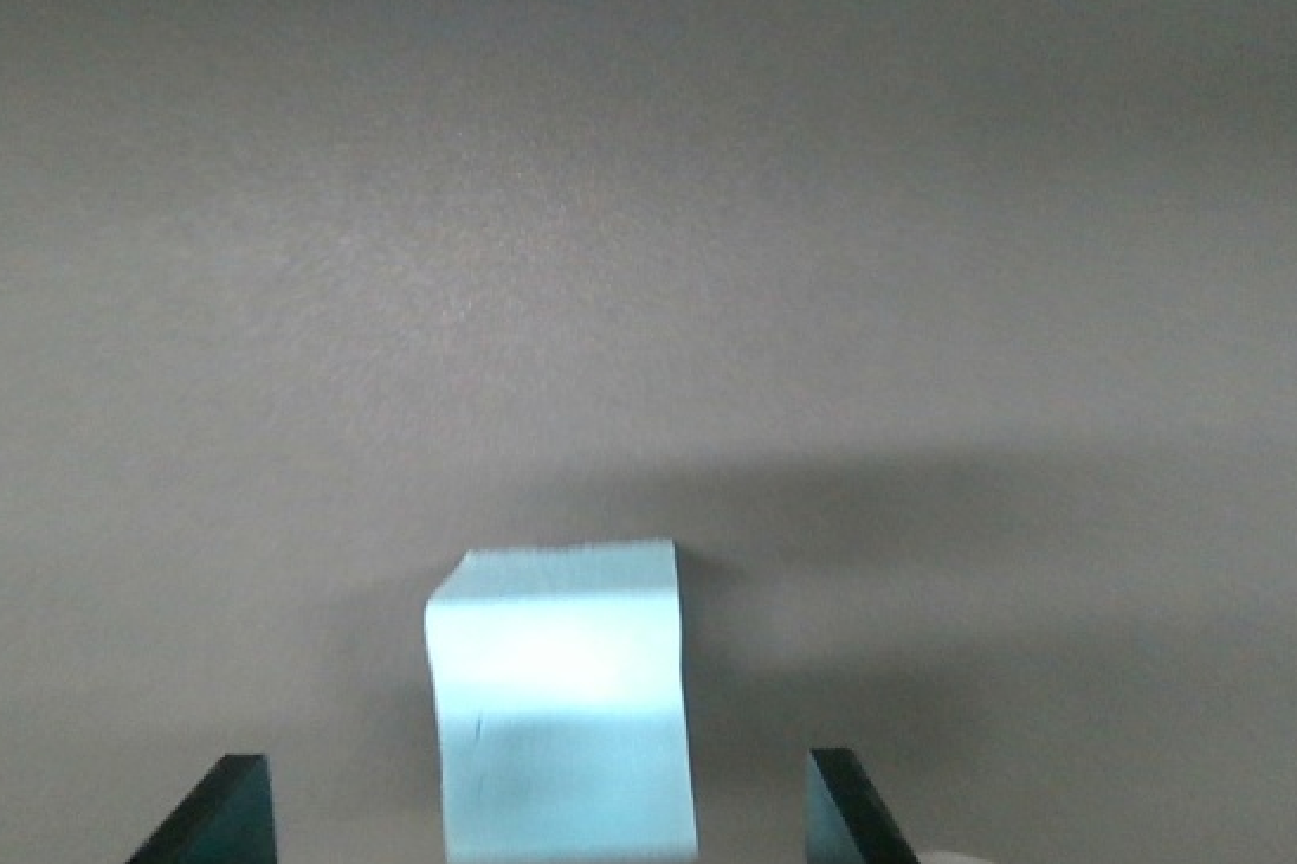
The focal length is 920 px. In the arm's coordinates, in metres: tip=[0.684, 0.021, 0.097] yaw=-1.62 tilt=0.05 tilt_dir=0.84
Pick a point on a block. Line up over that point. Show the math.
Block: at (562, 704)
Where the gripper would land: (561, 734)
Offset right in the picture ≈ 0.001 m
Offset up in the picture ≈ 0.006 m
Picture right, in the arm's axes = (cos(yaw), sin(yaw)) = (cos(-1.62), sin(-1.62)) = (-0.049, -0.999)
Picture up, in the arm's axes = (-sin(yaw), cos(yaw)) = (0.999, -0.049)
Move = offset right · picture right + offset up · picture up = 0.001 · (-0.049, -0.999) + 0.006 · (0.999, -0.049) = (0.006, -0.001) m
Target = tip + move = (0.684, 0.021) + (0.006, -0.001) = (0.690, 0.020) m
Distance to move = √(0.006² + (-0.001)²) = 0.006 m
Lined up to begin with (within 0.02 m)? 0.006 < 0.02, so yes
